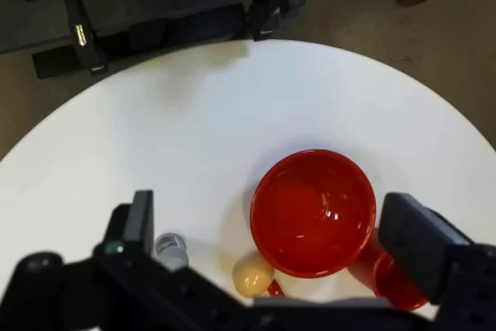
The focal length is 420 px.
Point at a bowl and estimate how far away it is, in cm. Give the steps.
Pixel: (314, 200)
Edges: (312, 150), (312, 277)
Size in pixels = 277 - 150 = 127 px
Real size ≈ 16.3 cm
Depth = focal length · real size / size in pixels = 420 · 16.3 / 127 = 53.9 cm
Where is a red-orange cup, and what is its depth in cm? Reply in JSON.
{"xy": [374, 268], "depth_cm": 52.8}
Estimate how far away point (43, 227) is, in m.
0.549
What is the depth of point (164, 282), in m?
0.095
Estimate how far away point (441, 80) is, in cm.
142.0
